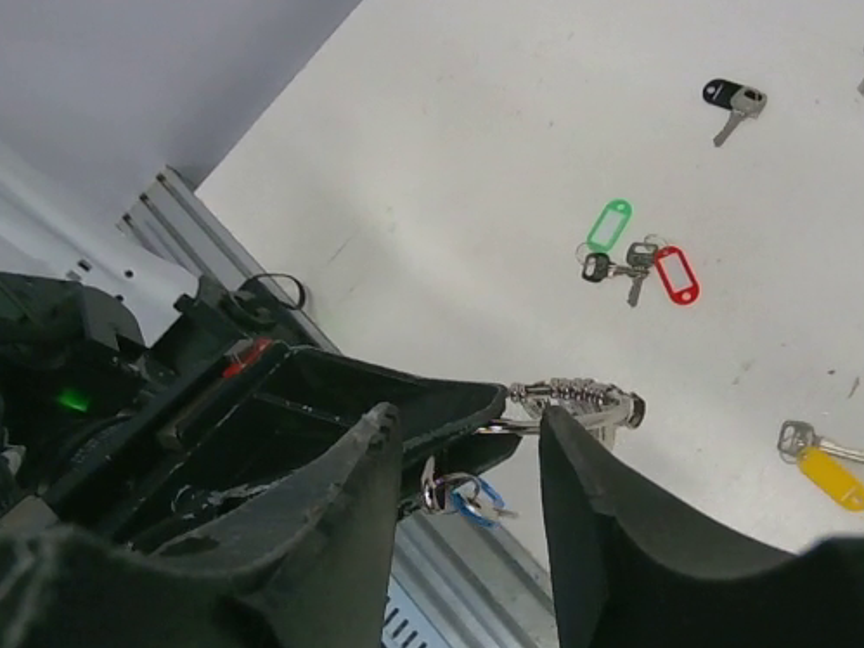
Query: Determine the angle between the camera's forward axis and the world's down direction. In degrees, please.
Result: 31 deg
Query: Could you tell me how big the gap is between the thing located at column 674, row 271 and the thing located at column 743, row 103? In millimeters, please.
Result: 90mm
